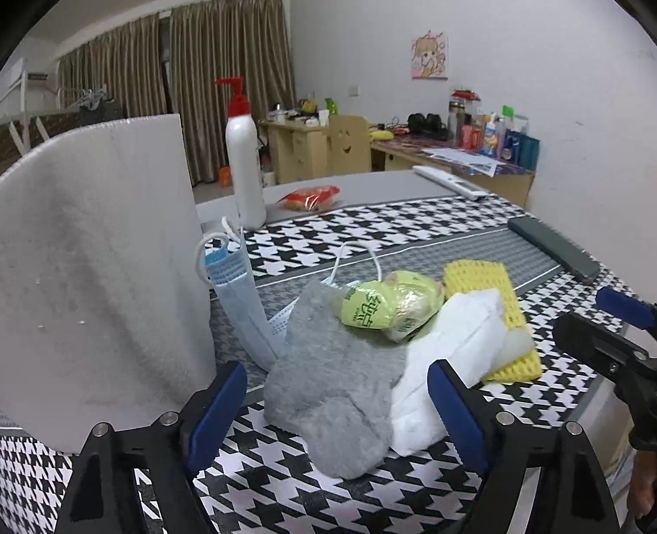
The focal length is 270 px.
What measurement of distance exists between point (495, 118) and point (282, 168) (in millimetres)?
2014

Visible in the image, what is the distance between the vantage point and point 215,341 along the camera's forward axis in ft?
0.624

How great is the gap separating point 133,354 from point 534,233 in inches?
17.68

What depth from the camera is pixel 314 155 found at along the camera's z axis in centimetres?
170.7

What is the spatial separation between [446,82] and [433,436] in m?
1.599

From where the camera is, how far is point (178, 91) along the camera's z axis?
99.36 inches

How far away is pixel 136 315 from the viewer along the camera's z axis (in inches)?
2.83

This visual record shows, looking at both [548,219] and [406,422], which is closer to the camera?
[406,422]

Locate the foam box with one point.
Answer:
[94, 270]

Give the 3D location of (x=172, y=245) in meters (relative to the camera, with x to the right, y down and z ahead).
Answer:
(-0.084, -0.013, 0.129)

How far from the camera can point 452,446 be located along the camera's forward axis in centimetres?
11.7

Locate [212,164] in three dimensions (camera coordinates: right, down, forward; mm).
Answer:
(-1578, -1416, 3255)

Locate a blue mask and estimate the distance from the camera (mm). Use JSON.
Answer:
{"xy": [238, 291], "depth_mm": 133}

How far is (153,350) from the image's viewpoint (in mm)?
79

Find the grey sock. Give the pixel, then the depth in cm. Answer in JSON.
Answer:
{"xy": [334, 379], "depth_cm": 13.8}

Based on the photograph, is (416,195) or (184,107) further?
(184,107)

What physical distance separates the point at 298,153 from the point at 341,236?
1.803 meters

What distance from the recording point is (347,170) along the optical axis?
121.2 centimetres

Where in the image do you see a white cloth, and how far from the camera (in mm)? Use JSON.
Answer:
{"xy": [447, 348], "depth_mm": 135}

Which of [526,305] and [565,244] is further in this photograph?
[565,244]

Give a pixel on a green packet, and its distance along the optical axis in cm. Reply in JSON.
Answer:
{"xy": [387, 304], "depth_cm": 15.0}

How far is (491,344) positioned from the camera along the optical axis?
125 mm
